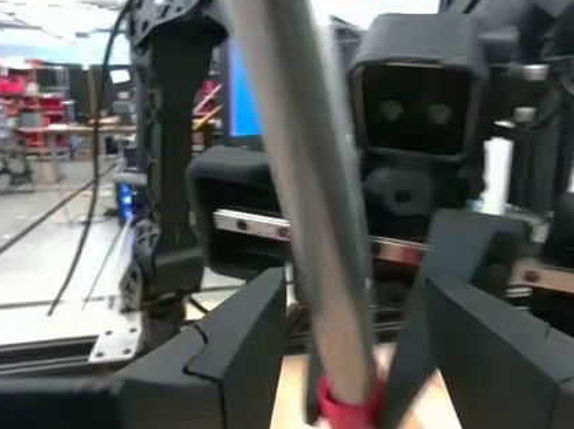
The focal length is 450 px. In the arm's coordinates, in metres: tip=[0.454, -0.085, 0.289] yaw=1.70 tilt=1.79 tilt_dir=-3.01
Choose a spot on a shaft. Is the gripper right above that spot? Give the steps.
Shaft: at (314, 234)
Going straight down, the gripper lands at: (355, 376)
Gap right in the image ≈ -0.011 m
Gap up in the image ≈ -0.017 m, after correcting for the viewing angle (in raw pixels, the point is above the landing spot)
Image right, in the arm's axes = (cos(yaw), sin(yaw)) = (cos(1.70), sin(1.70)) = (-0.129, 0.992)
Image up, in the arm's axes = (-sin(yaw), cos(yaw)) = (-0.992, -0.129)
Move = gap right × image right + gap up × image up = -0.011 × (-0.129, 0.992) + (-0.017) × (-0.992, -0.129) = (0.018, -0.009) m
New position = tip + move = (0.454, -0.085) + (0.018, -0.009) = (0.472, -0.094) m
Length of the move = √(0.018² + (-0.009)²) = 0.02012 m
Lined up (within 0.02 m)? 0.02012 ≥ 0.02, so no
